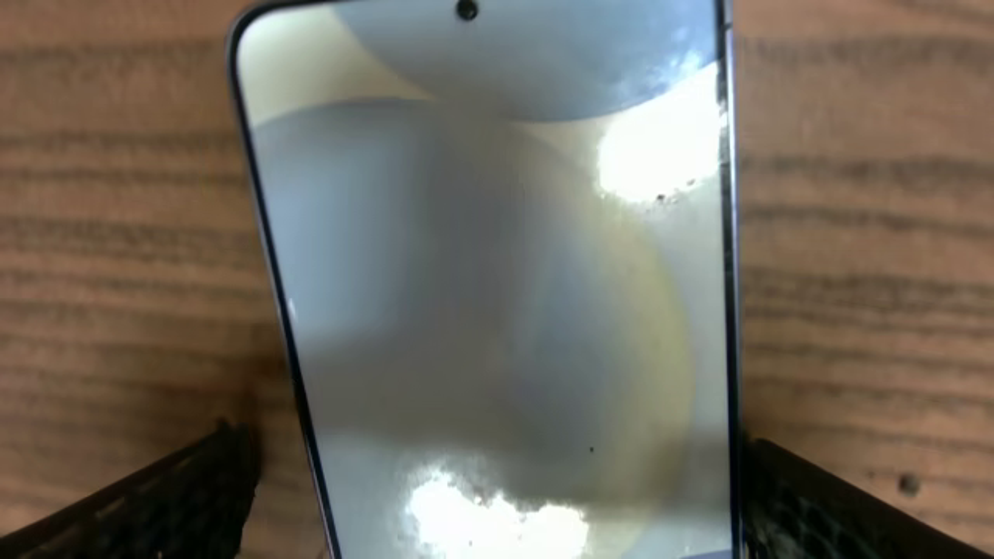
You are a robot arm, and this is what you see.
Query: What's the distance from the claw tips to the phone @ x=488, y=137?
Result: The gap between the jaw tips and the phone @ x=488, y=137 is about 0.06 m.
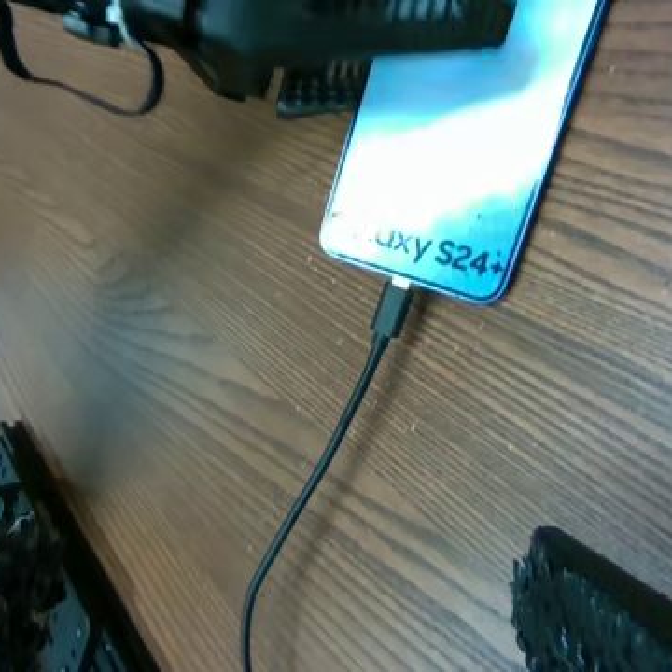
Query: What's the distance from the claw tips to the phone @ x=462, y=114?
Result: The gap between the jaw tips and the phone @ x=462, y=114 is about 0.19 m.
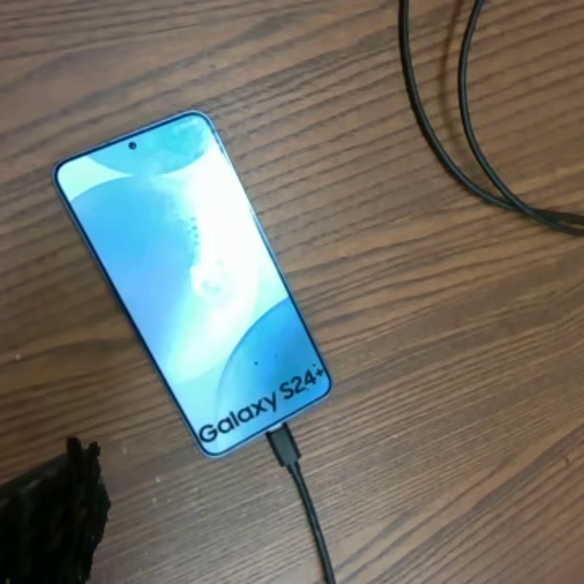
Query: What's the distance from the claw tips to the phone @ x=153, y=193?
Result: The gap between the jaw tips and the phone @ x=153, y=193 is about 0.19 m.
